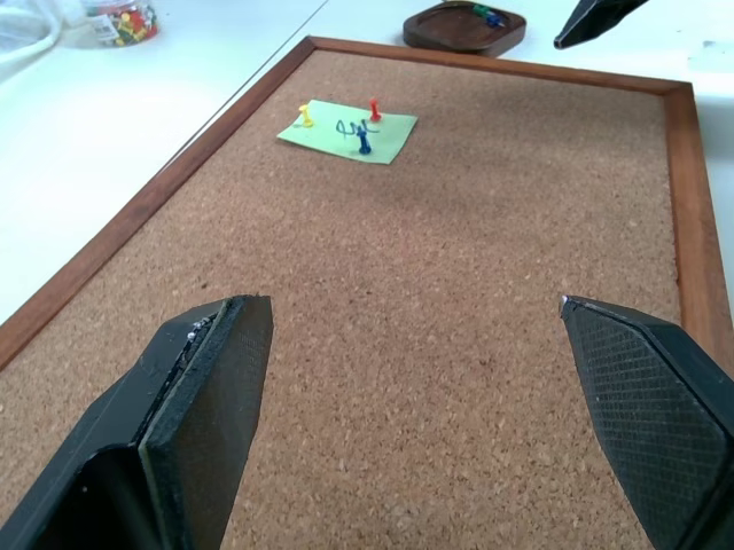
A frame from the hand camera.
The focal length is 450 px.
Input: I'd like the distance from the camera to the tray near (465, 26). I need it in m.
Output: 0.39m
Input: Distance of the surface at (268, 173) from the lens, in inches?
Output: 11in
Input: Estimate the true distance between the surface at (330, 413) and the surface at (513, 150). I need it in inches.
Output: 8in
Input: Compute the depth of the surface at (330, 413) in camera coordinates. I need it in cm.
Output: 17cm
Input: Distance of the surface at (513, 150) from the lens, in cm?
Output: 27cm
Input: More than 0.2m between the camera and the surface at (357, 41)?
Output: yes
